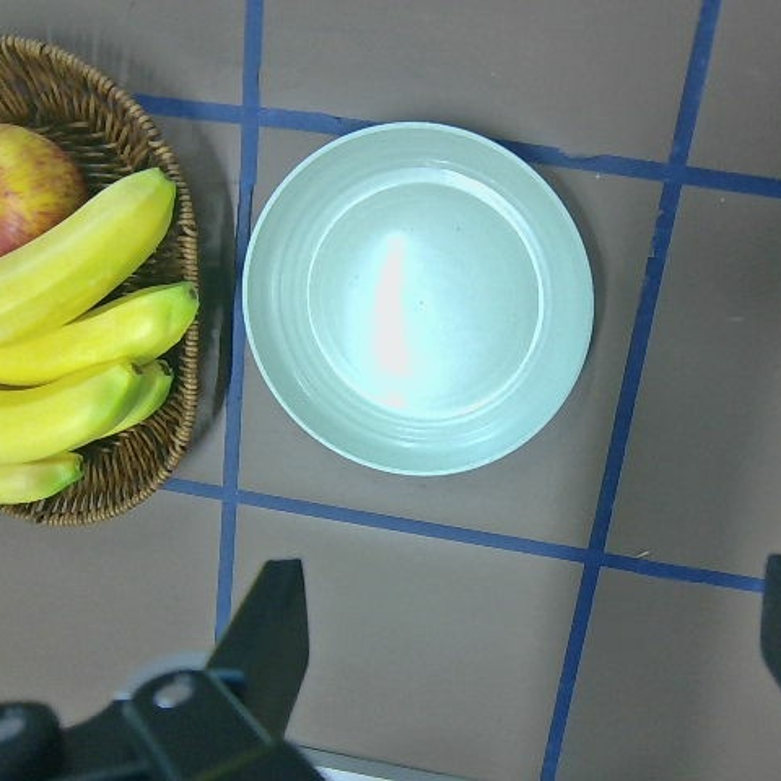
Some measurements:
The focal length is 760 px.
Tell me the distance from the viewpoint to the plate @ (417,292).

43.9 cm

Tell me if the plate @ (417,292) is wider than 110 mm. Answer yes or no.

yes

